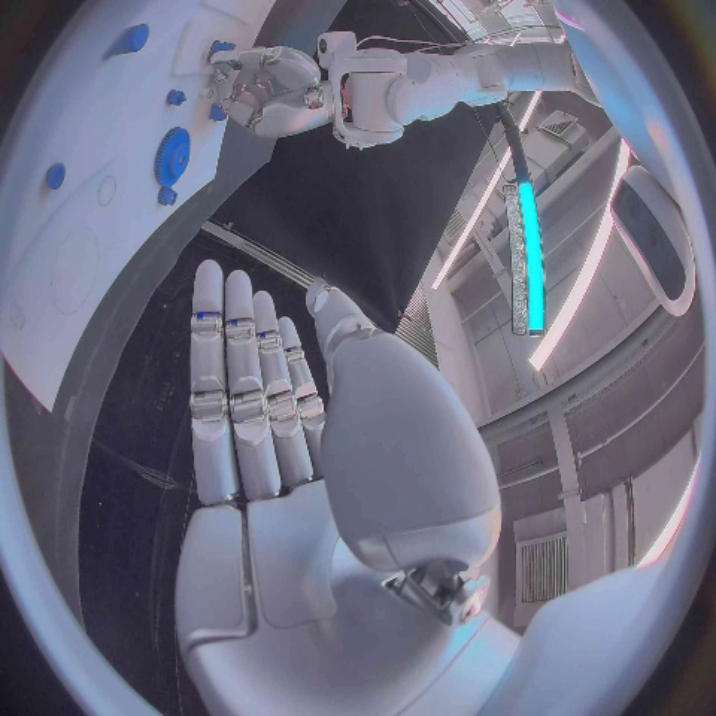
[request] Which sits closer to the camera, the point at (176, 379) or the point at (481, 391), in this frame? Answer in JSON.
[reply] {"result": "point at (176, 379)"}
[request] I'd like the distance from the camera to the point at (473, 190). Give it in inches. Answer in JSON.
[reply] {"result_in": 107.4}
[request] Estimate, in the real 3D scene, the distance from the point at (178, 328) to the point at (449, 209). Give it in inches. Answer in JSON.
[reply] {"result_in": 64.9}
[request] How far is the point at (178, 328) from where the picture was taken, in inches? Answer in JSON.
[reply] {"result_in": 25.0}
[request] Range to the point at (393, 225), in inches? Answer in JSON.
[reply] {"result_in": 44.9}
